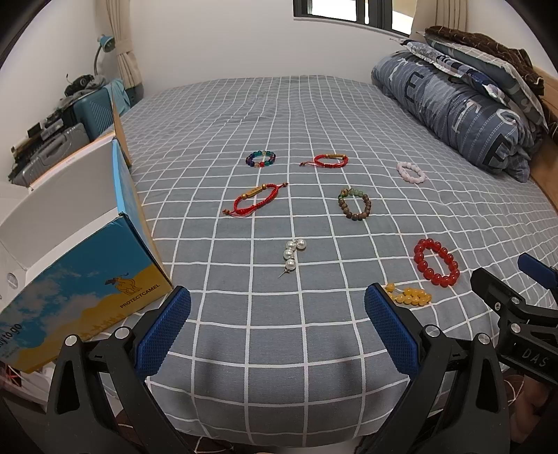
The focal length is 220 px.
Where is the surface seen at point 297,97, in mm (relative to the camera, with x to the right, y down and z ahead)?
(86, -564, 795)

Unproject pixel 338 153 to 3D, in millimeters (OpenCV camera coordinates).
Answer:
(130, -162, 425)

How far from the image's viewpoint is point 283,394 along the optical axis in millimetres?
137

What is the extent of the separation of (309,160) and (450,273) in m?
0.317

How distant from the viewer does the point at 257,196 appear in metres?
0.314

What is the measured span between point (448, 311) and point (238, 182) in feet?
1.158

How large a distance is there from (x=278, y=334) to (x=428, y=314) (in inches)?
6.34

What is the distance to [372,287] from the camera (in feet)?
0.341

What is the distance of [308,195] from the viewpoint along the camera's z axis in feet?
1.025

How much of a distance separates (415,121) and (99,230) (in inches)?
41.13

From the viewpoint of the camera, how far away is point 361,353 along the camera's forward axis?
0.157 meters

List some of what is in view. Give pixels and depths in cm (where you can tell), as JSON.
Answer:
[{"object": "pearl strand", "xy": [292, 253]}, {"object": "open blue-and-yellow box", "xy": [87, 279]}, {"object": "grey checked bed", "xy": [314, 104], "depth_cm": 74.1}]

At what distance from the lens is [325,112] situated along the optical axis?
0.684 m

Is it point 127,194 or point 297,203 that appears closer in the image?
point 127,194

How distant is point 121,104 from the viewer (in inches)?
32.67

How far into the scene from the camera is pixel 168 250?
0.249 m

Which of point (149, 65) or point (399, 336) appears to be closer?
point (399, 336)

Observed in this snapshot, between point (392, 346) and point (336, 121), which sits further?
point (336, 121)
